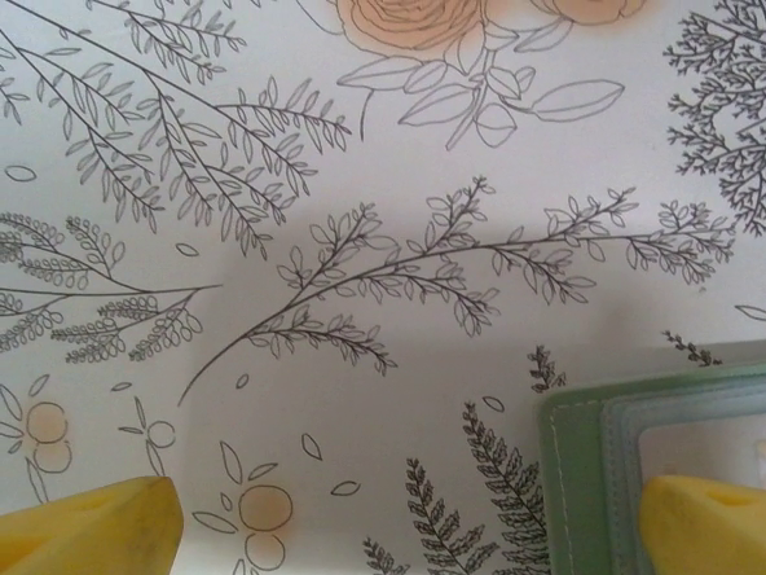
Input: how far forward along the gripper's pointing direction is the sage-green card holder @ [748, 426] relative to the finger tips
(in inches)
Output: 0.4
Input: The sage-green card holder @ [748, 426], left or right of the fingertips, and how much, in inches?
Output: right by 2.5
